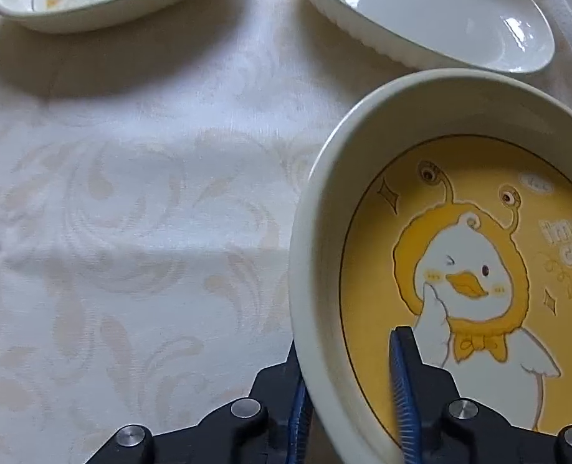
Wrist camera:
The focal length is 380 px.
Is the surface at (x=359, y=334) or the surface at (x=496, y=162) the nearer one?
The surface at (x=359, y=334) is the nearer one.

In this picture, how far from the camera is the surface at (x=254, y=361)? Use inches. Roughly is fine.
Its depth is about 5 inches.

Give me the depth of the surface at (x=493, y=158). Use inches. Roughly is fine.
I'd estimate 6 inches.

Can you estimate how far the surface at (x=475, y=197) is from the surface at (x=359, y=334)? Use inches. Roughly is fine.
Around 3 inches.

Is the surface at (x=369, y=240) at a shallower depth than the surface at (x=152, y=153)? Yes or no?
yes

does the surface at (x=475, y=197) sit further than 4 inches away from the lens
Yes or no?
yes

